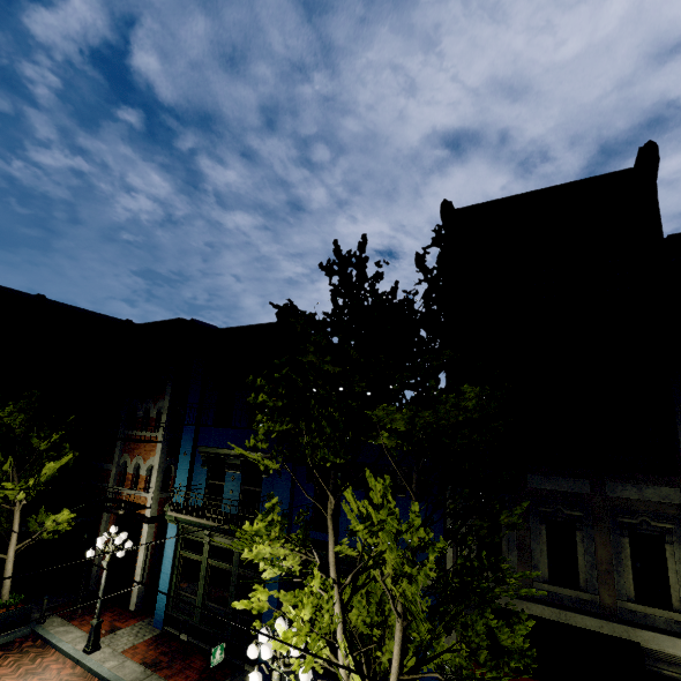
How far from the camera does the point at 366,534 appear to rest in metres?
5.96

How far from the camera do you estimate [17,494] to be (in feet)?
42.4

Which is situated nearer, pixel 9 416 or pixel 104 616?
pixel 9 416

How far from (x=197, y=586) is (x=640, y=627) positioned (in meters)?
13.1

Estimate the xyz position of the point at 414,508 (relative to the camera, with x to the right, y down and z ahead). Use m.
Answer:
(1.23, 2.73, 5.95)

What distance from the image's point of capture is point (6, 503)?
13076 mm

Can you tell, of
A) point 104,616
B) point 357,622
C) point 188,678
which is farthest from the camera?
point 104,616

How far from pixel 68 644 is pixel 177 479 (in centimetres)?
564

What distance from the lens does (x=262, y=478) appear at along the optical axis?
1315 cm

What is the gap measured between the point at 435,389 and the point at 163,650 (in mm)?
13087

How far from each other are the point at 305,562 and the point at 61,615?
10.4 metres

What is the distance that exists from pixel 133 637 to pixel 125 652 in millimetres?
828

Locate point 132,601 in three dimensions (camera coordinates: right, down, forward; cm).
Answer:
(-821, 1033, 1479)

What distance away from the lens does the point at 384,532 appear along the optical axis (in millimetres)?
5850

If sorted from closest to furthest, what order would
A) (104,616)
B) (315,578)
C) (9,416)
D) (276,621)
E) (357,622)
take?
(315,578) → (276,621) → (357,622) → (9,416) → (104,616)

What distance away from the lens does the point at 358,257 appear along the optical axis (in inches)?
305

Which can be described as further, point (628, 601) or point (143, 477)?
point (143, 477)

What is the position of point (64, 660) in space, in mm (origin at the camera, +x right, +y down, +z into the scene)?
(-8583, 9968, 11693)

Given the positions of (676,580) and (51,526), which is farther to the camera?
(51,526)

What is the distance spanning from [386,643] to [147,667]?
344 inches

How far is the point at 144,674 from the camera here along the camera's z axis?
1097 cm

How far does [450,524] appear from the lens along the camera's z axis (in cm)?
873

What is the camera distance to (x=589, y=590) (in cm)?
802
